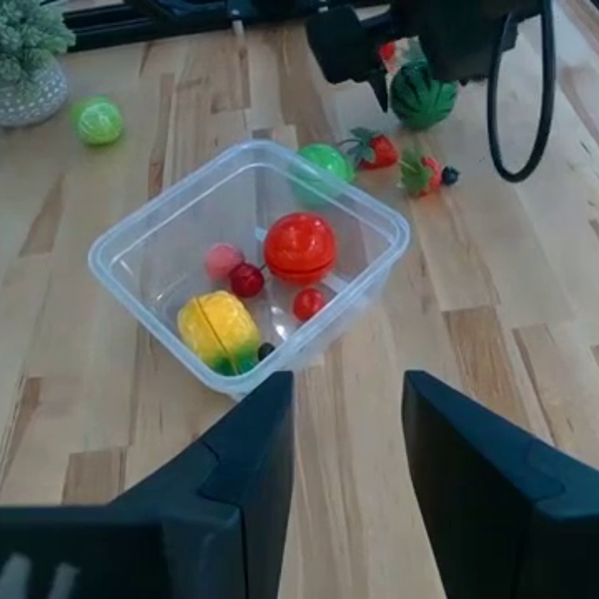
Prompt: Tell me how far the end effector's fingertips are from the red tomato. Tell me briefly.
Response: Close to 288 mm.

Prompt: Tell me how far the end effector's fingertips are from the yellow lemon. Tell me briefly.
Response: Close to 258 mm.

